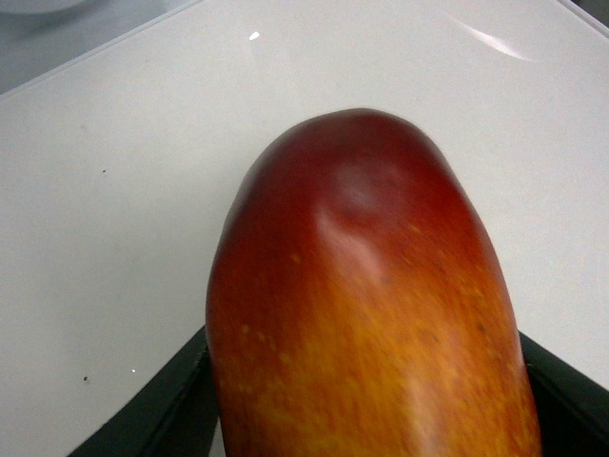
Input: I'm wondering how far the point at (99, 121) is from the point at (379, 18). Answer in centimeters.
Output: 12.5 cm.
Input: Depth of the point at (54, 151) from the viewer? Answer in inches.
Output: 5.9 in.
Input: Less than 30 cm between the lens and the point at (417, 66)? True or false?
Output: True.
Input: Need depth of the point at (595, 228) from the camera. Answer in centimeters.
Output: 13.4 cm.
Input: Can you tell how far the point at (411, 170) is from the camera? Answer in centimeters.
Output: 7.2 cm.
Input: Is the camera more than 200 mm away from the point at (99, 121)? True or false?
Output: False.
